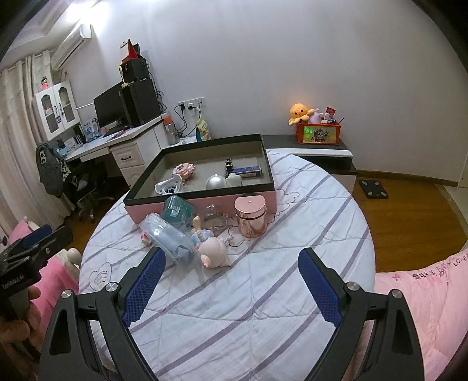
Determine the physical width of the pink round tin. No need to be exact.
4 centimeters.
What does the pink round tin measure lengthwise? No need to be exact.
6 centimeters.
